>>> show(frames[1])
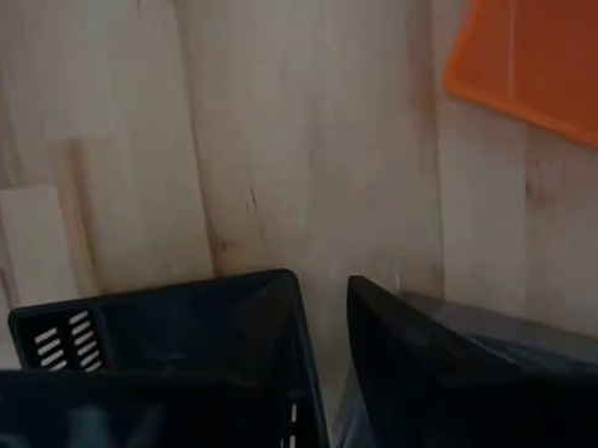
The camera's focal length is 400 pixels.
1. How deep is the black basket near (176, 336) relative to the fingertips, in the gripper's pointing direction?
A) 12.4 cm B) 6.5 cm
A
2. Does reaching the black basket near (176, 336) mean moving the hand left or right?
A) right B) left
B
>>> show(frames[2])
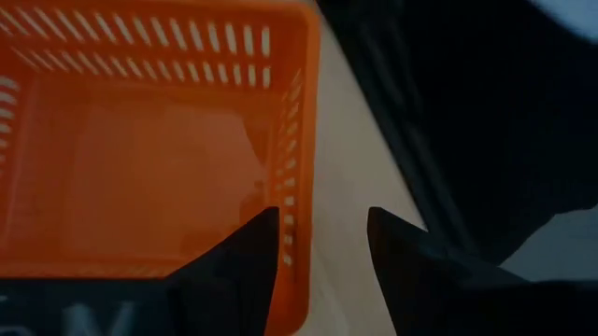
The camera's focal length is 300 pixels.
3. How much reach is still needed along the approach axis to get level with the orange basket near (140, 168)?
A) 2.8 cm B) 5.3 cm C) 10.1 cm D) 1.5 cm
B
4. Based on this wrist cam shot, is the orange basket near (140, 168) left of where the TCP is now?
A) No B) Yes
B
